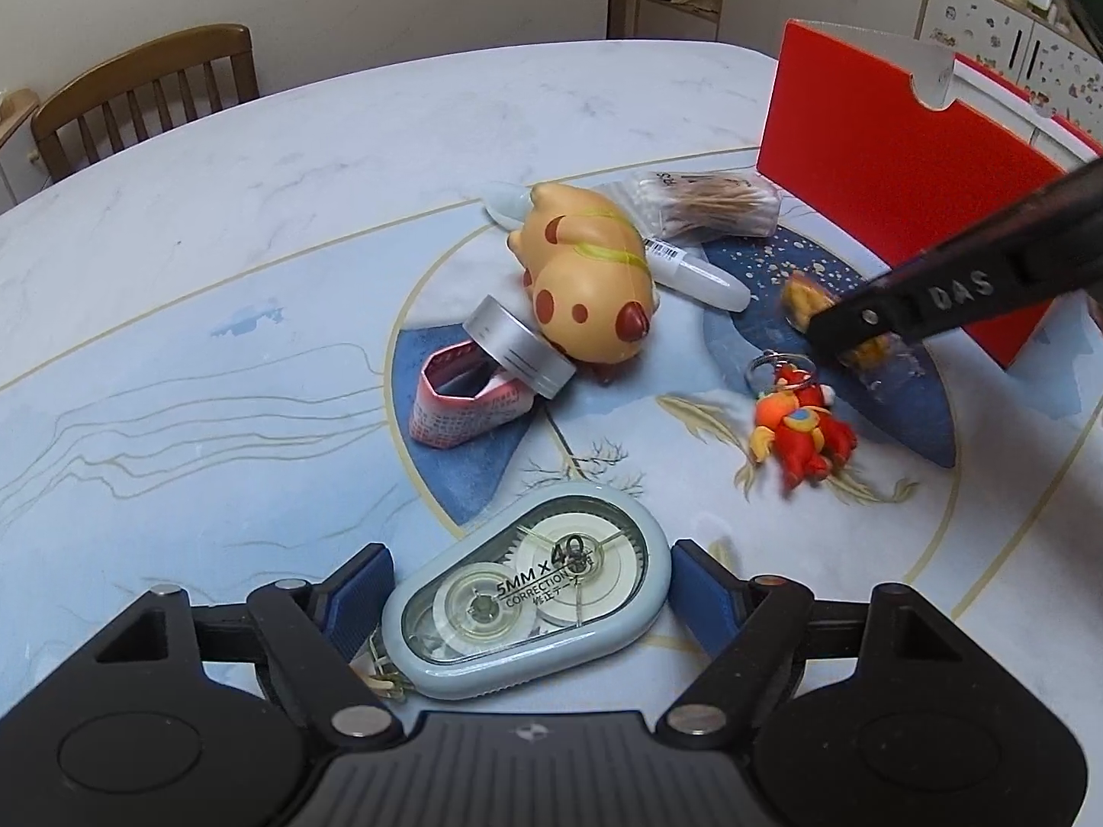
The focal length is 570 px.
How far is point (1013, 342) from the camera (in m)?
0.214
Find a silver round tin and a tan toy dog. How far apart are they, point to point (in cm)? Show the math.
Silver round tin: pixel (496, 329), depth ≈ 17.9 cm
Tan toy dog: pixel (589, 284), depth ≈ 19.0 cm
Offset across the image ≈ 3.5 cm
Depth offset = 19.0 - 17.9 = 1.1 cm
Straight-line distance = sqrt(offset across the image^2 + depth offset^2) = sqrt(3.5^2 + 1.1^2) = 3.7 cm
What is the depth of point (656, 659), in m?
0.149
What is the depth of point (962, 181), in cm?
20.7
